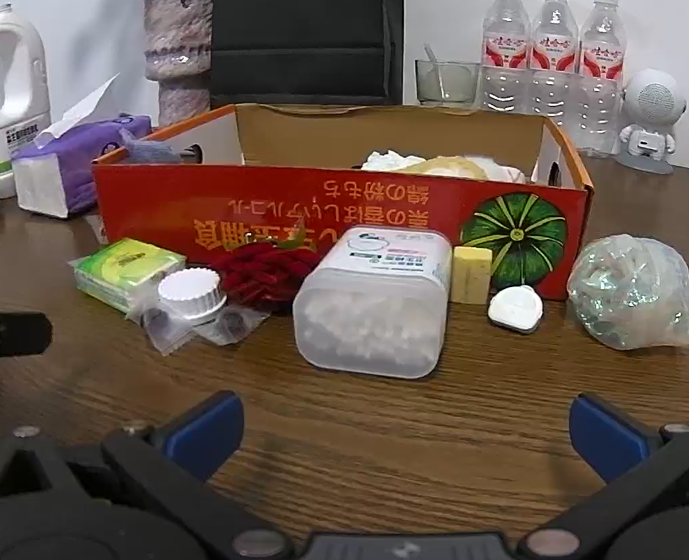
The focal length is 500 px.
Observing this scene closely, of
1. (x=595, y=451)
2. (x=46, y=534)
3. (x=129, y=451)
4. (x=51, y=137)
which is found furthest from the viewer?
(x=51, y=137)

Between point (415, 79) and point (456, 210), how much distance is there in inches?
17.20

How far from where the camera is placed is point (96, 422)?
20.3 cm

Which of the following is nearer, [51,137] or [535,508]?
[535,508]

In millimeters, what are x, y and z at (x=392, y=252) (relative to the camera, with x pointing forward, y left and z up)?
(244, -24, 13)

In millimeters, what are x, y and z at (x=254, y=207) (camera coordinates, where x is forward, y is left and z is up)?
(298, 55, 43)

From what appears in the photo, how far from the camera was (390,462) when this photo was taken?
0.600ft

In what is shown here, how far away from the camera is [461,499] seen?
0.164 meters

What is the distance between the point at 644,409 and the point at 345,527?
14.3 cm

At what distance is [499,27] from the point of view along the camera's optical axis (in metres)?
0.565

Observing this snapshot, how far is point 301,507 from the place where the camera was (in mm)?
166

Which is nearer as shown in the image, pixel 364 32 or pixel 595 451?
pixel 595 451

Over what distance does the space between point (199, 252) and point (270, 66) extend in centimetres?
39.3

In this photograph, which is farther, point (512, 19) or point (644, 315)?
point (512, 19)

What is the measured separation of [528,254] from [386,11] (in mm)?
425

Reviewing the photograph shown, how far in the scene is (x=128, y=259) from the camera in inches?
11.74

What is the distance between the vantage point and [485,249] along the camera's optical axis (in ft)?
0.873

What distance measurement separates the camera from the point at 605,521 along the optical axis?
0.057m

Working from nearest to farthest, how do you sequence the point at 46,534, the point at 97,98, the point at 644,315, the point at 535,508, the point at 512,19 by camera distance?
the point at 46,534 → the point at 535,508 → the point at 644,315 → the point at 97,98 → the point at 512,19

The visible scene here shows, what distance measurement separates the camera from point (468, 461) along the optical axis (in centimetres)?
18.0

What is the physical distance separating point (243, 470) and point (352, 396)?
6.0 cm

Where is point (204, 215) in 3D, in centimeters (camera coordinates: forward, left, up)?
(31.1, 9.0, 4.1)

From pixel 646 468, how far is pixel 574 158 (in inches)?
10.56
